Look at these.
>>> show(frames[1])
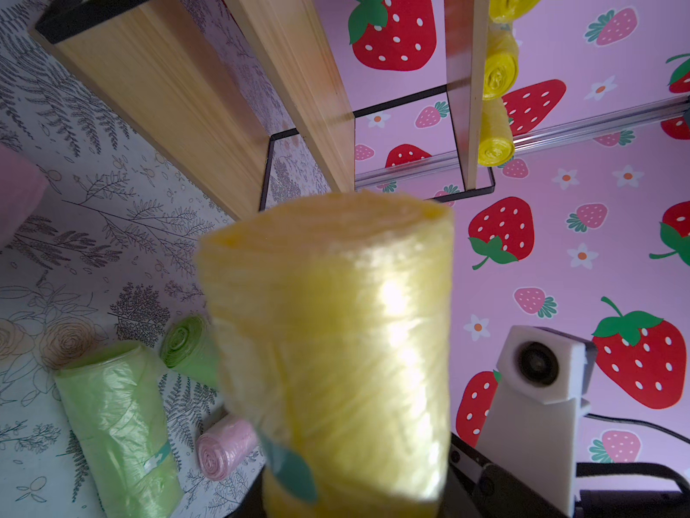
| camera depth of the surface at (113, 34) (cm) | 29.7 |
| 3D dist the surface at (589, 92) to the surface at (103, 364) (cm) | 97.3 |
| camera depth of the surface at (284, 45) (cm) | 27.0 |
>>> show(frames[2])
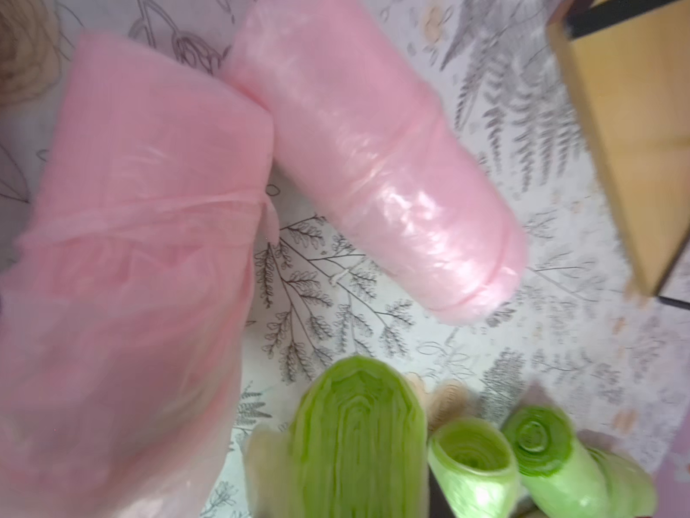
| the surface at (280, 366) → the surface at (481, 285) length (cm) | 9.6 |
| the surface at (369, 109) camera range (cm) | 8.8 |
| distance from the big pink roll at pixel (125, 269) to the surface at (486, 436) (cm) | 21.4 |
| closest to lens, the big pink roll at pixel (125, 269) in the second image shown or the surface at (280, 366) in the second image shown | big pink roll at pixel (125, 269) in the second image shown |
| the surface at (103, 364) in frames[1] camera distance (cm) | 21.9 |
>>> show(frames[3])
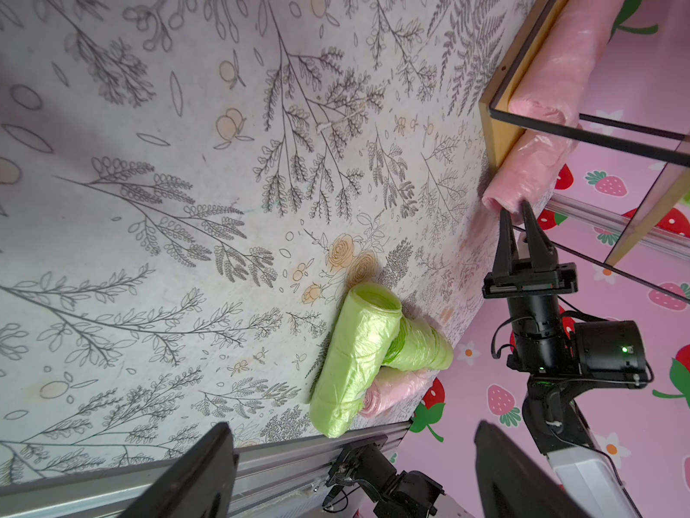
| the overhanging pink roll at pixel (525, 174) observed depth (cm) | 34.0 |
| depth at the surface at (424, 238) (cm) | 31.9 |
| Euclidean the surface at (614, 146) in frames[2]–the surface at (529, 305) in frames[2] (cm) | 11.8 |
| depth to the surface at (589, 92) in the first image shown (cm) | 65.9 |
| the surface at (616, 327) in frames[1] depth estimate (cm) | 59.8 |
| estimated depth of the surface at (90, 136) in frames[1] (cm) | 27.4 |
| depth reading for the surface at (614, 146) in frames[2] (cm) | 19.4 |
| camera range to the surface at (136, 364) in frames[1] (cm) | 23.4 |
